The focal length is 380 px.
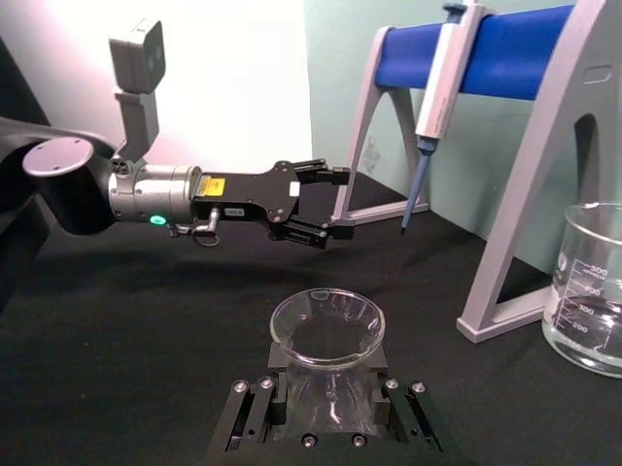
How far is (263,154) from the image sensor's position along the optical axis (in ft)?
3.49

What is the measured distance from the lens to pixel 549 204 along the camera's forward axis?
425 mm

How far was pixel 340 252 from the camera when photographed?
508 mm

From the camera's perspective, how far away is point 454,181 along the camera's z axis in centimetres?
56.4

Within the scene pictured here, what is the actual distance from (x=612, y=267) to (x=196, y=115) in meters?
0.92

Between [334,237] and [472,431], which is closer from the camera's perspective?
[472,431]

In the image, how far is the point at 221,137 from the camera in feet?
3.31

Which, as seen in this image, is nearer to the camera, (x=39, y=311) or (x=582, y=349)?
(x=582, y=349)

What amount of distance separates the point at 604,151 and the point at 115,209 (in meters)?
0.43

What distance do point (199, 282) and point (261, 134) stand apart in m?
0.67

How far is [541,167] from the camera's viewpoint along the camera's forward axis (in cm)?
29.1

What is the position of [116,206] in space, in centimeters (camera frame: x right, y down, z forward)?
(-17.6, -2.4, 34.7)

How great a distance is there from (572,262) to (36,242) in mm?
786

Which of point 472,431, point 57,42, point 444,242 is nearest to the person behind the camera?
point 472,431

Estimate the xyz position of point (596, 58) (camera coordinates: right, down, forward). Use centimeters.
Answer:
(20.3, -12.3, 26.8)

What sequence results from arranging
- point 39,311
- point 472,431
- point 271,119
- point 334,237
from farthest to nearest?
point 271,119, point 39,311, point 334,237, point 472,431

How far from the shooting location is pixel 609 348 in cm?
29.2

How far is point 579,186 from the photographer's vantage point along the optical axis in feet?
1.12

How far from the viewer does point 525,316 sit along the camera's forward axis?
35.5 centimetres

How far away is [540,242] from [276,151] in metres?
0.76

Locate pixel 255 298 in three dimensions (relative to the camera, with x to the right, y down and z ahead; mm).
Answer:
(-59, 72, 421)

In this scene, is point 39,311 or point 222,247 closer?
point 39,311

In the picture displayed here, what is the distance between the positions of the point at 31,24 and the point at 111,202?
719 mm
